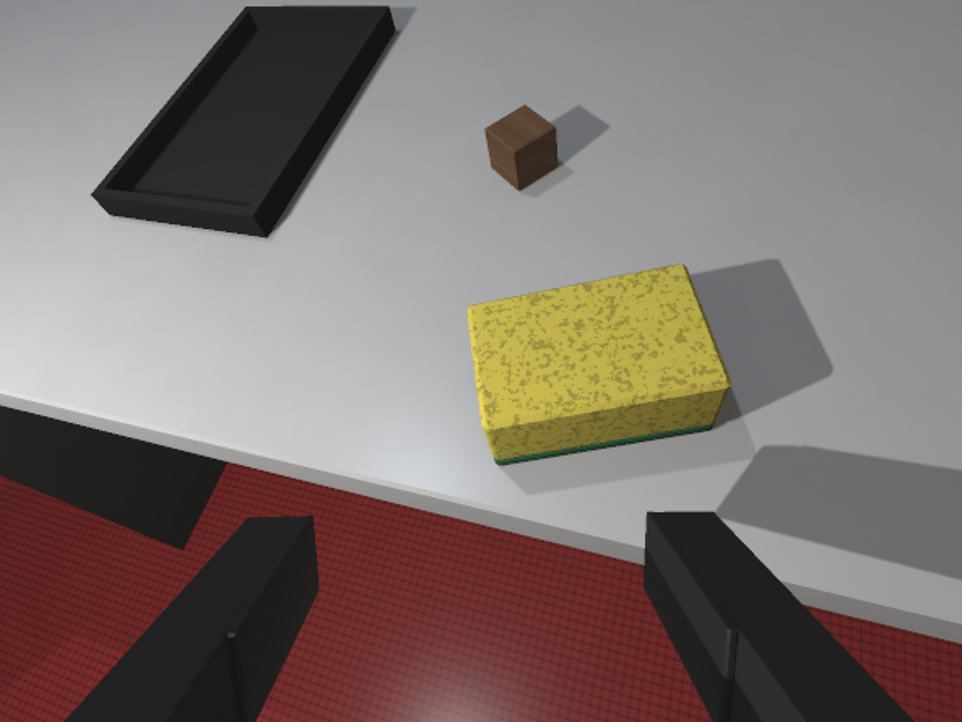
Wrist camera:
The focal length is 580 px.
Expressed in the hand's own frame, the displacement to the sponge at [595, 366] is 4.4 cm right, 2.6 cm up and 9.5 cm forward.
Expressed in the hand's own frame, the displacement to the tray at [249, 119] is 15.7 cm left, 16.0 cm up and 30.8 cm forward.
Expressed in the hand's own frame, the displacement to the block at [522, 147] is 2.3 cm right, 12.3 cm up and 20.1 cm forward.
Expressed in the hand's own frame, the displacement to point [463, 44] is 1.0 cm left, 21.2 cm up and 32.5 cm forward.
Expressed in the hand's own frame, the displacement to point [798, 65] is 18.4 cm right, 17.4 cm up and 24.7 cm forward.
